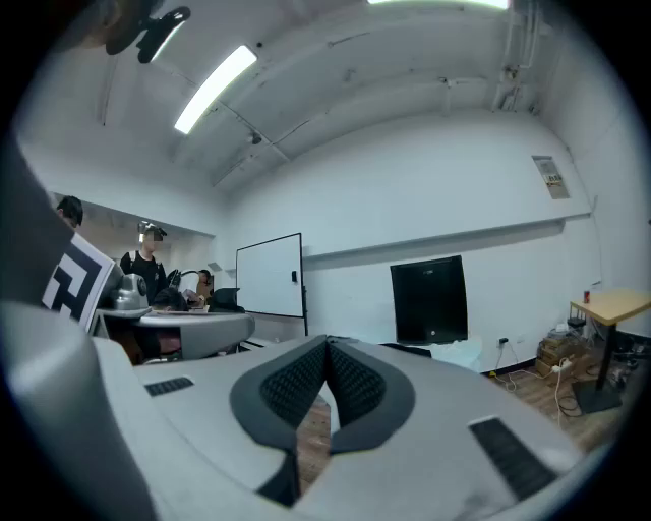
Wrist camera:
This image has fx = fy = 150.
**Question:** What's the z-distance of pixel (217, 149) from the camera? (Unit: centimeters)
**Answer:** ~187.0 cm.

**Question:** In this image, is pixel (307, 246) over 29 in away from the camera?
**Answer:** Yes.

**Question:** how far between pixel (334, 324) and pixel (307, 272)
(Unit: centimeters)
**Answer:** ~69.4 cm.

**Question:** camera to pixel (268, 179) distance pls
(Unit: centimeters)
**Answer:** ~234.6 cm.

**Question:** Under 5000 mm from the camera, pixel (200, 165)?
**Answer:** Yes.

